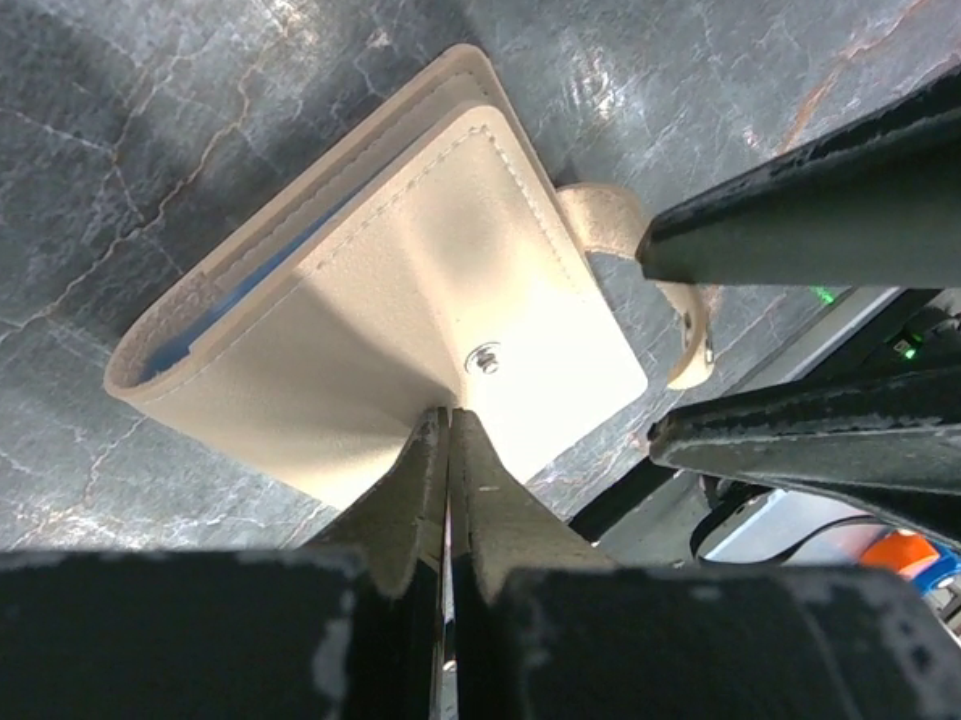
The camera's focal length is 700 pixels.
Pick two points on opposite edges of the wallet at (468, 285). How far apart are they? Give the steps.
Physical size ≈ 8.6 cm
Edges: (257, 468), (586, 184)
Size in the image = √((586 − 257)² + (468 − 184)²) = 435 px
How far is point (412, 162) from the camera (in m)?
0.10
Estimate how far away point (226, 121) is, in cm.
10.2
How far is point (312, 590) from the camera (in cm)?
3.2
